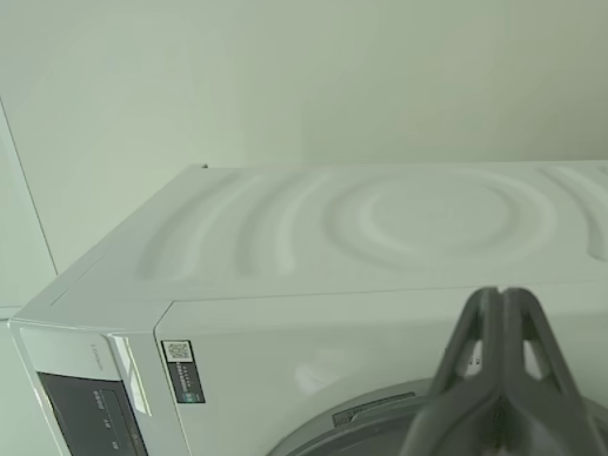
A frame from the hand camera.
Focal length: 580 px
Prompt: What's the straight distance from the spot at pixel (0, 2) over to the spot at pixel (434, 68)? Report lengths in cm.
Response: Straight line: 68.2 cm.

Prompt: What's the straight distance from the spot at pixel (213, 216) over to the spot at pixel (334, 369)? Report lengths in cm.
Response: Straight line: 29.9 cm.

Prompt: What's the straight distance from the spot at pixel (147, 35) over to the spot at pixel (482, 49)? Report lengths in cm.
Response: Straight line: 54.8 cm.

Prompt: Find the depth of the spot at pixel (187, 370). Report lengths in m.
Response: It's about 0.520 m away.

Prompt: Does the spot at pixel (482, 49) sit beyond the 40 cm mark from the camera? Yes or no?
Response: yes

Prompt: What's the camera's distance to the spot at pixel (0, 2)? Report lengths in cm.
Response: Estimated at 110.7 cm.

